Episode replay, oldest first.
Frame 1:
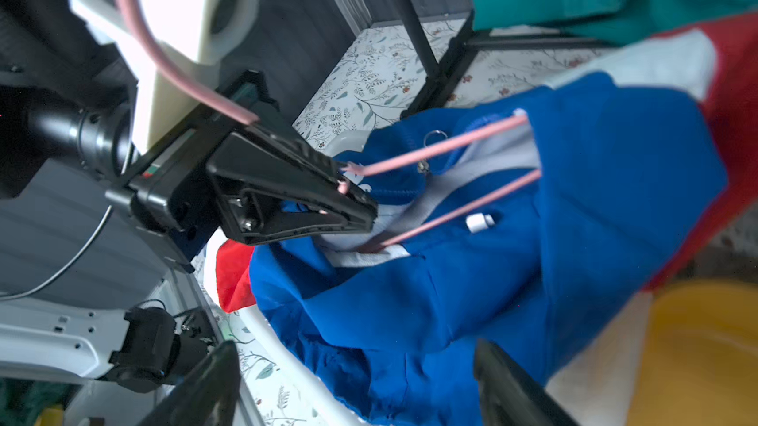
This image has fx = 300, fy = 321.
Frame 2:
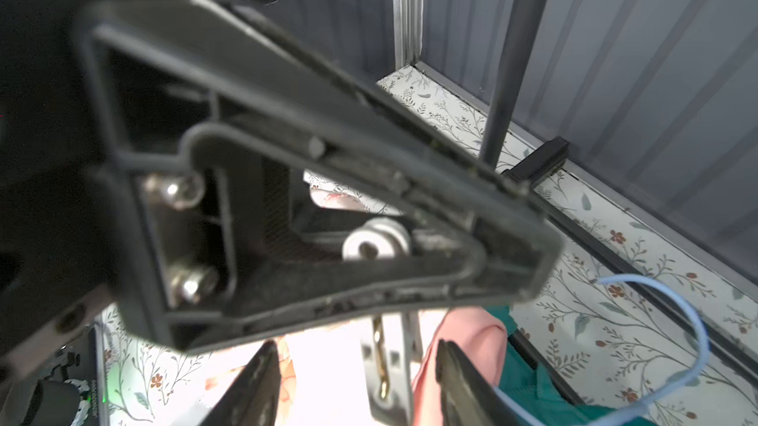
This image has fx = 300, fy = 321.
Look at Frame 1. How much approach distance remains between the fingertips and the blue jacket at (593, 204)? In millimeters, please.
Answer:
The along-axis distance from the fingertips to the blue jacket at (593, 204) works out to 48 millimetres.
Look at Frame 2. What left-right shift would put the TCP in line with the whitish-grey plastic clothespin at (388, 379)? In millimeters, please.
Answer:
The TCP must translate sideways to align with the whitish-grey plastic clothespin at (388, 379), by 6 millimetres to the right.
